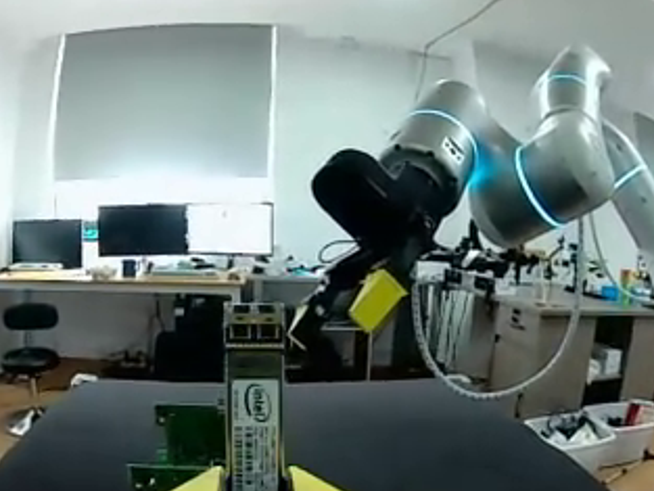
- depth check: the point at (598,381) vs the point at (600,153), which is farther
Tell me briefly.
- The point at (598,381), by depth.
- depth check: the point at (187,289) vs the point at (159,40), which is farther
Tell me briefly.
- The point at (159,40), by depth.
- depth check: the point at (310,55) vs the point at (452,281), which is farther
Tell me briefly.
- The point at (310,55), by depth.
- What distance separates the point at (195,193) from the camera, in cm? Tell me briefly.
- The depth is 296 centimeters.
- In three-dimensional space, how far apart are the point at (452,281) and the point at (187,289), in cm? Tell me briefly.
- 153 centimeters or so.
